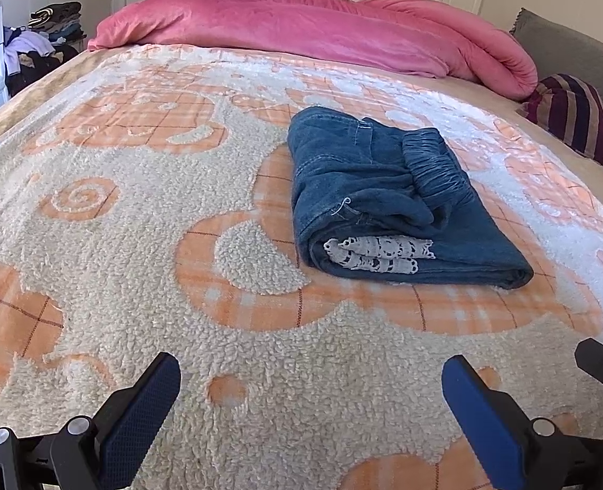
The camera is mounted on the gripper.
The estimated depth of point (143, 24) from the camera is 654 millimetres.
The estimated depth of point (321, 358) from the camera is 157 millimetres.
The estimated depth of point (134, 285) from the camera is 169 millimetres.
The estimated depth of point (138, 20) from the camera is 644 millimetres.
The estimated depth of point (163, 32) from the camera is 686 millimetres.
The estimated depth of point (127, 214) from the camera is 212 millimetres.
